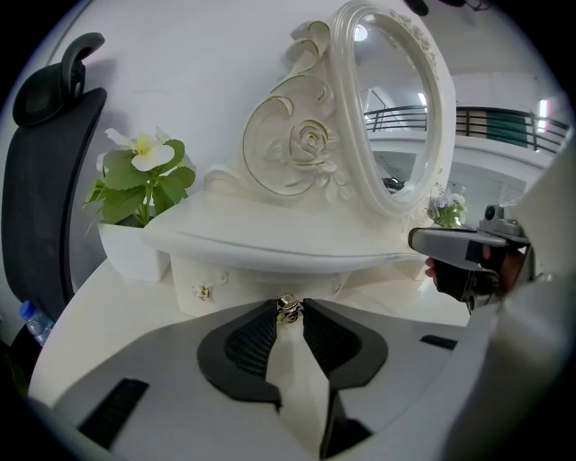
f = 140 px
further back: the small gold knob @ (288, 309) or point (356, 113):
Point (356, 113).
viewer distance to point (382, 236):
318 mm.
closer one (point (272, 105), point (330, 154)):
Point (272, 105).
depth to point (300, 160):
169 mm.
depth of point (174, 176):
85 mm.
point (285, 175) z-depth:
178 mm.
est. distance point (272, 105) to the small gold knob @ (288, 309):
223 mm.
